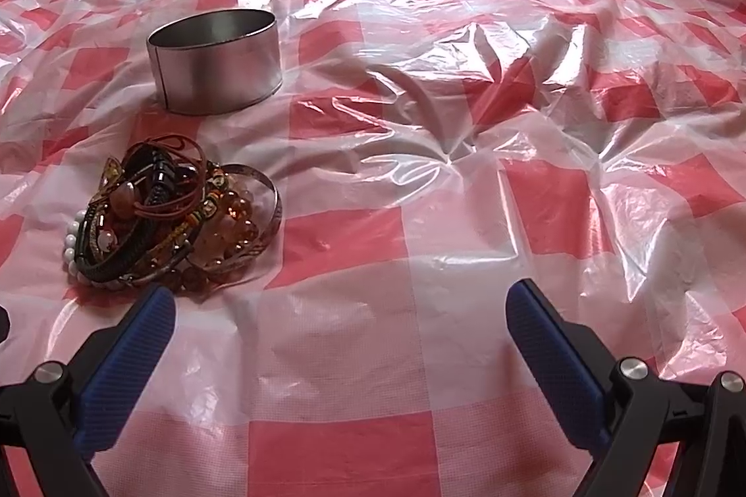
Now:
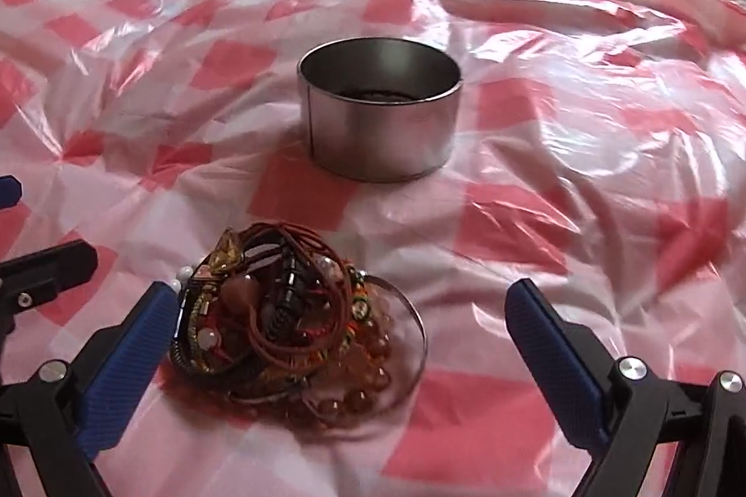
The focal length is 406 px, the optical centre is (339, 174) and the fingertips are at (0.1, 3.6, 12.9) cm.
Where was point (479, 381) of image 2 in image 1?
[330, 215]
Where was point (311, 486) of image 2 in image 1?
[211, 325]
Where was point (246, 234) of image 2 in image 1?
[124, 158]
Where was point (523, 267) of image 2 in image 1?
[349, 135]
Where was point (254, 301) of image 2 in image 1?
[137, 200]
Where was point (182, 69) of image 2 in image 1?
[53, 78]
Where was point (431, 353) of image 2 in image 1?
[286, 206]
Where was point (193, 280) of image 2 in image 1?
[88, 206]
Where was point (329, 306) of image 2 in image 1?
[195, 185]
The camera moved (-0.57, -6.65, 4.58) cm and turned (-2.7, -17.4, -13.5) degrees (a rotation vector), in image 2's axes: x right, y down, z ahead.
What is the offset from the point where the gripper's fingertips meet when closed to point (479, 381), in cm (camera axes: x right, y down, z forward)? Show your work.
Match in image 1: (330, 215)
Lens distortion: too large to triangulate
Estimated depth ≈ 14.0 cm
Right of the camera ≈ 5.6 cm
Down from the camera ≈ 8.3 cm
From the fingertips = (right, down, depth) - fingertips = (5.6, 8.3, 14.0) - (0.1, 3.6, 12.9) = (5.5, 4.7, 1.1) cm
Between the fingers? no
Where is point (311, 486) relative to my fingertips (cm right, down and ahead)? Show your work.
Match in image 1: (211, 325)
Lens distortion: too large to triangulate
Estimated depth ≈ 11.2 cm
Right of the camera ≈ -1.0 cm
Down from the camera ≈ 11.1 cm
From the fingertips = (right, down, depth) - fingertips = (-1.0, 11.1, 11.2) - (0.1, 3.6, 12.9) = (-1.1, 7.5, -1.7) cm
Between the fingers? no
